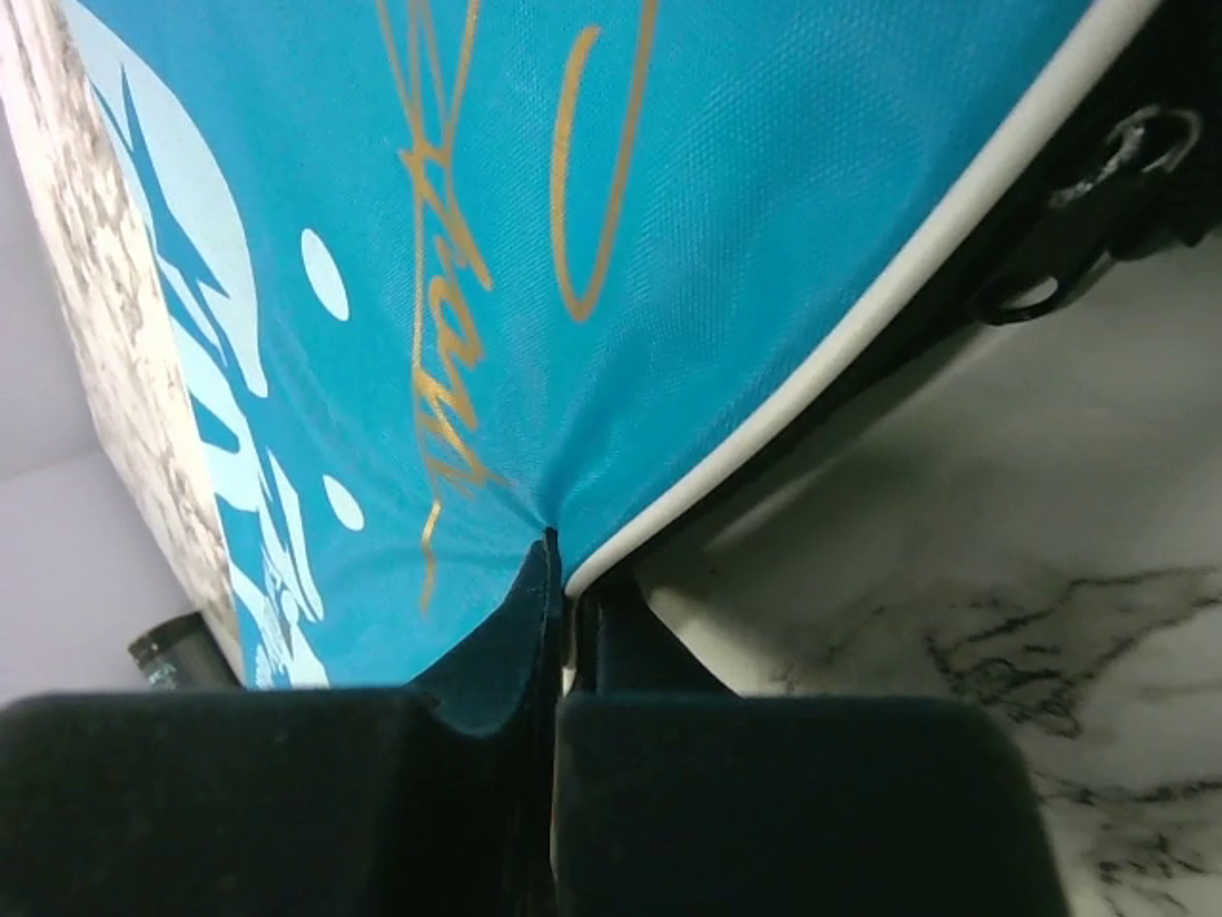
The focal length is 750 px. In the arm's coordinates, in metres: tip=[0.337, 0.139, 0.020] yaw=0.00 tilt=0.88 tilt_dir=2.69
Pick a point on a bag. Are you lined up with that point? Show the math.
Bag: pixel (631, 230)
Where the gripper would land, going straight down: (585, 561)
Gap right in the image ≈ 0.011 m
Gap up in the image ≈ 0.066 m
Image right, in the arm's axes = (cos(yaw), sin(yaw)) = (cos(0.00), sin(0.00)) = (1.000, 0.000)
Image up, in the arm's axes = (-sin(yaw), cos(yaw)) = (0.000, 1.000)
Move = gap right * image right + gap up * image up = 0.011 * (1.000, 0.000) + 0.066 * (0.000, 1.000) = (0.011, 0.066) m
Target = tip + move = (0.337, 0.139) + (0.011, 0.066) = (0.348, 0.205) m
Distance to move = sqrt(0.011^2 + 0.066^2) = 0.067 m
Lined up (within 0.02 m)? 0.067 >= 0.02, so no
